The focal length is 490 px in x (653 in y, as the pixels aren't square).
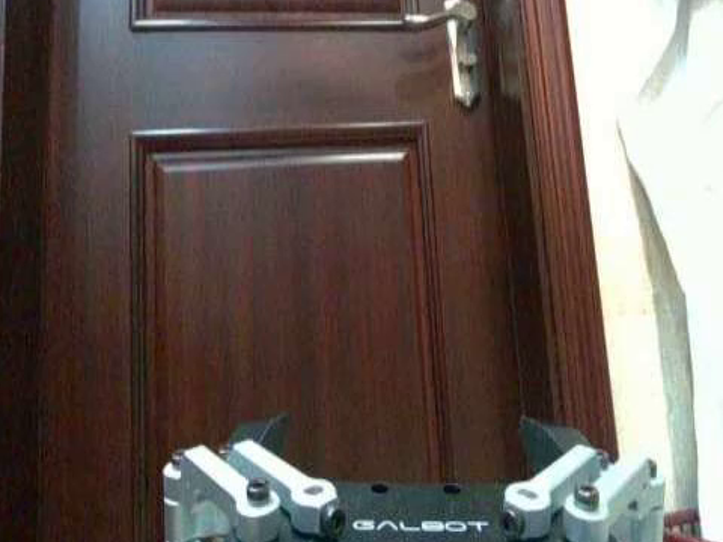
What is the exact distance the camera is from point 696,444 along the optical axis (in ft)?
2.20

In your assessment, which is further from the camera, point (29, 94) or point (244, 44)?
point (244, 44)

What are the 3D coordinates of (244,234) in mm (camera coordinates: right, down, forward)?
(-174, -42, 742)

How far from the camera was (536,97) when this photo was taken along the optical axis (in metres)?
0.69

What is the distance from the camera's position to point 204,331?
0.72m

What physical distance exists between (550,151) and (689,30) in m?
0.31

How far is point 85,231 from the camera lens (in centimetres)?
71.4

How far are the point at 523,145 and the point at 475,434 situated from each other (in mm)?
334

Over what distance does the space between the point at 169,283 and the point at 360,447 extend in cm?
33.2

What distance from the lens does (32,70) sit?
689 millimetres

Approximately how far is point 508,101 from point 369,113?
0.715 feet

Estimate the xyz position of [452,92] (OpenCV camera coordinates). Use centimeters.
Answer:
(15.1, -22.1, 80.4)

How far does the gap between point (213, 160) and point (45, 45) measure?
26.4 centimetres

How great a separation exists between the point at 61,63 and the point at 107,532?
1.671 feet

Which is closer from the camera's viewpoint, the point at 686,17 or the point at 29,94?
the point at 29,94

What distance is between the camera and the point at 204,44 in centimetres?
77.0

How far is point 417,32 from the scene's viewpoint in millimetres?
811

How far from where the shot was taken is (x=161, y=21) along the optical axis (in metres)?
0.77

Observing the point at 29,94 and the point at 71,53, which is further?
the point at 71,53

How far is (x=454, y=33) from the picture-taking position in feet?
2.63

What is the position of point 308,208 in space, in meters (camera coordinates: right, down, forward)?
(-0.082, -0.072, 0.757)
